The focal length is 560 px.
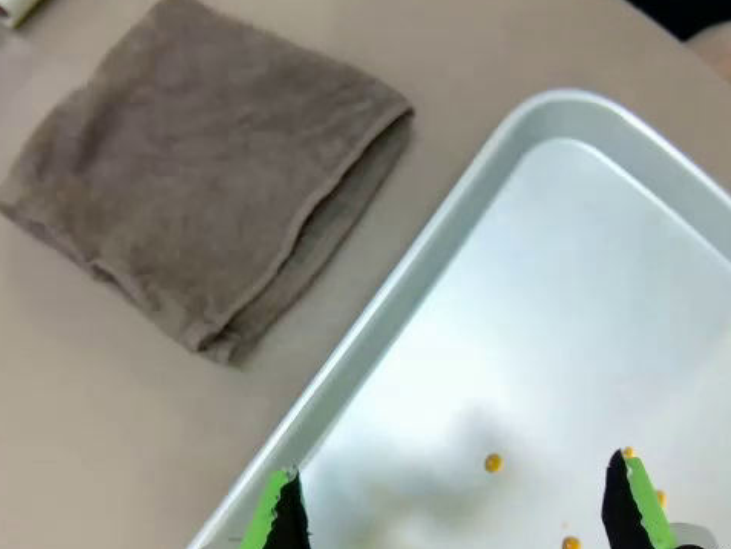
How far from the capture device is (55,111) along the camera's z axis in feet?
0.84

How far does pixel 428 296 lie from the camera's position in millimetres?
251

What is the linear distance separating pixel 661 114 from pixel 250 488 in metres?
0.29

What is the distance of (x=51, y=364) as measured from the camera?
0.24 m

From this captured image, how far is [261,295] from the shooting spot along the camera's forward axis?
240 millimetres

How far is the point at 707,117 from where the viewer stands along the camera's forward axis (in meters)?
0.28

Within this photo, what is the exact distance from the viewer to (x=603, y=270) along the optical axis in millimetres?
258

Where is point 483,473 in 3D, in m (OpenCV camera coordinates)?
(0.053, 0.088, 0.235)

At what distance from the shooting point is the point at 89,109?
0.835 ft

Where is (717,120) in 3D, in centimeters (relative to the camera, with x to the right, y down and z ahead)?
(21.0, -9.5, 28.1)

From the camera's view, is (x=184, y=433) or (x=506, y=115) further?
(x=506, y=115)

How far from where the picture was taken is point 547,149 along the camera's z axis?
271 millimetres

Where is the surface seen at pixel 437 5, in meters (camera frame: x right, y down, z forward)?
(0.041, -0.152, 0.291)

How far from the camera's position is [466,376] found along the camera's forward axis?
0.24 m

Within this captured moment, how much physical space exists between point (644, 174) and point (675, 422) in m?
0.13

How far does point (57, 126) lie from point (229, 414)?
0.17m

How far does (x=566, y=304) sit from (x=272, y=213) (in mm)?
143

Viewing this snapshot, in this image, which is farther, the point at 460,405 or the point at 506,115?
the point at 506,115

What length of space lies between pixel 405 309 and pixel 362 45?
0.14m

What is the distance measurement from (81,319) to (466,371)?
18.4 cm

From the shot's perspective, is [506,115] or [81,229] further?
[506,115]
